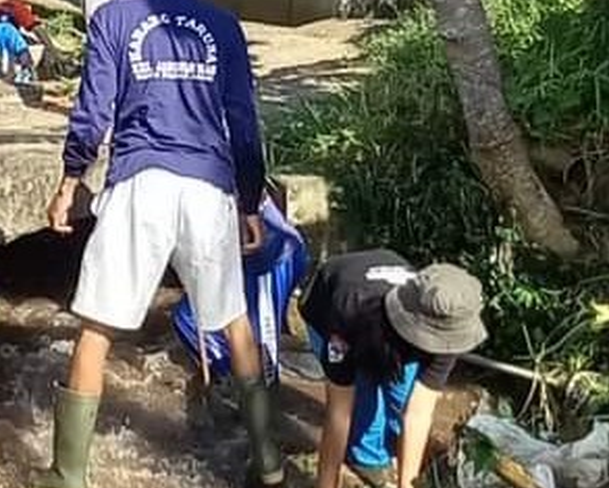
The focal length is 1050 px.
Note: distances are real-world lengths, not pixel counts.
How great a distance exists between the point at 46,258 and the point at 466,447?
11.8ft

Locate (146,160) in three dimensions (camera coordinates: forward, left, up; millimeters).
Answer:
(3670, 558, 292)

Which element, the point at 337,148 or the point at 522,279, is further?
the point at 337,148

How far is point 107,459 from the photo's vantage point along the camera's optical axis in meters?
4.41

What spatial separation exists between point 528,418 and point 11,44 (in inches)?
230

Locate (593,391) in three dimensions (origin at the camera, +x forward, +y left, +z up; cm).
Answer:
(444, -112, -57)

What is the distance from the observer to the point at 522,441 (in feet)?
12.1

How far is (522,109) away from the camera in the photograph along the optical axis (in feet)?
17.6

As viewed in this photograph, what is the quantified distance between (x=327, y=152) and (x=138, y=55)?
245 cm

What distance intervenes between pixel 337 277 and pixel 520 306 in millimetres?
1410

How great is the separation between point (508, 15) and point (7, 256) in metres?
3.50

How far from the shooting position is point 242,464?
449 cm

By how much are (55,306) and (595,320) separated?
9.83 feet

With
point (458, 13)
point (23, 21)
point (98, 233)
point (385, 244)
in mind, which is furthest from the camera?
point (23, 21)

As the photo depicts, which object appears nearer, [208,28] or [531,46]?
[208,28]

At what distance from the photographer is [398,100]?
604 cm

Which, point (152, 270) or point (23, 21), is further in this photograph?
point (23, 21)

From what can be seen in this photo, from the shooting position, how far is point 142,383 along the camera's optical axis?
16.7 feet

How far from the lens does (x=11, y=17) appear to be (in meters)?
8.81

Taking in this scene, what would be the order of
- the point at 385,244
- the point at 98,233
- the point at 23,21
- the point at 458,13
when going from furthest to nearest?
1. the point at 23,21
2. the point at 385,244
3. the point at 458,13
4. the point at 98,233

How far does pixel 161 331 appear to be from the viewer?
5704mm

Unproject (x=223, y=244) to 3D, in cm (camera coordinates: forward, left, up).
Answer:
(378, 29, 0)

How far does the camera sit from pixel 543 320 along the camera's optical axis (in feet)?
16.1
